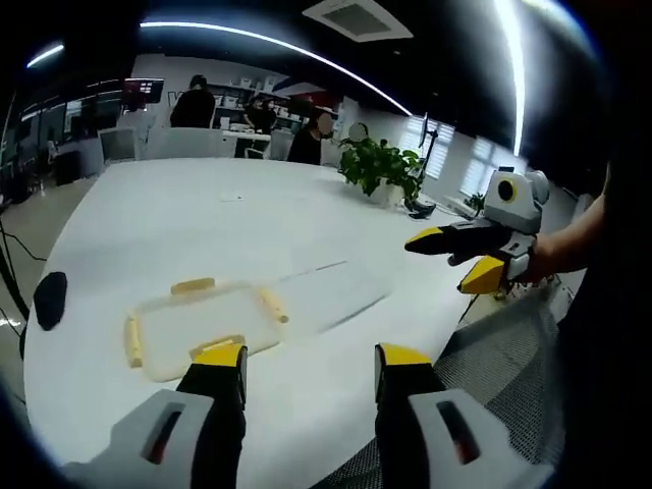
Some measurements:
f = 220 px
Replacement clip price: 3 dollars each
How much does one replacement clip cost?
One replacement clip costs 3 dollars.
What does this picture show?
It shows a wide-angle view of a busy office, with a clear panel edged with yellow clips on a white table, a leafy plant, a second gripper on the right and people in the background.
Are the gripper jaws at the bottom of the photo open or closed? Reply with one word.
Open
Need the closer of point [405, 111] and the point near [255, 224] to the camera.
The point near [255, 224], by the look of it.
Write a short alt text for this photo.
A gripper's yellow-tipped jaws reach over a white table in an office.
